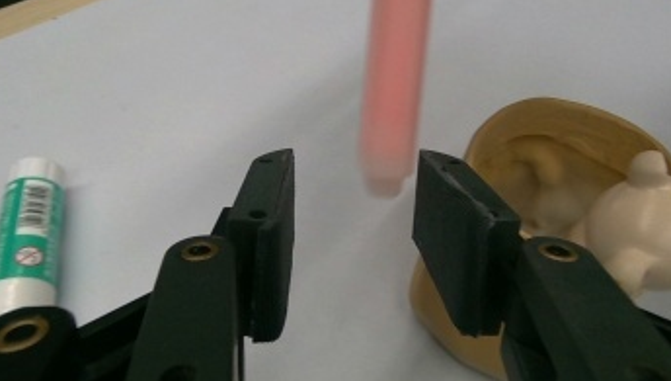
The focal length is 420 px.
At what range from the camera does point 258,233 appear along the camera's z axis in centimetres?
8.0

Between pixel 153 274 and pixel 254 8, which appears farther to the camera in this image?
pixel 254 8

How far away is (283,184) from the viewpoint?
0.092m

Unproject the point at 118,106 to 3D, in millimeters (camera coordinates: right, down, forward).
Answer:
(-140, -54, 268)

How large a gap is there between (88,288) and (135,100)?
0.134 meters

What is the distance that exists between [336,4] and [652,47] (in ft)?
0.848

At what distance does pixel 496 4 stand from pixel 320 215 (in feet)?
0.923

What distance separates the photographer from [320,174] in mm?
237

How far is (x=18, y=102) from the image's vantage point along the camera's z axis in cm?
26.7

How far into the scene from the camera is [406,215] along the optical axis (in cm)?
22.1

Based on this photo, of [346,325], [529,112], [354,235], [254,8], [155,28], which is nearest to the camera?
[529,112]

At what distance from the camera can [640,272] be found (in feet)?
0.318

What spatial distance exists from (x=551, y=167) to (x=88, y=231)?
0.704ft

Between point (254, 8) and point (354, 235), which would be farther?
point (254, 8)

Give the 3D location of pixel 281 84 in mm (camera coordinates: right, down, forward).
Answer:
(-37, -72, 288)

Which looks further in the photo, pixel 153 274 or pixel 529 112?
pixel 153 274

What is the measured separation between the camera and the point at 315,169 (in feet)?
0.787

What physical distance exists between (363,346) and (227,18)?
28.2cm

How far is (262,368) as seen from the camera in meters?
0.169

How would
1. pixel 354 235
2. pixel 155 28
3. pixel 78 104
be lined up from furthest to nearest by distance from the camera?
1. pixel 155 28
2. pixel 78 104
3. pixel 354 235

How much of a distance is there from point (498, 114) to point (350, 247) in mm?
93

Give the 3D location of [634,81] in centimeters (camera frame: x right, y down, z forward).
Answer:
(21.7, -7.9, 30.7)

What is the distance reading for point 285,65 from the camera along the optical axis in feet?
0.992
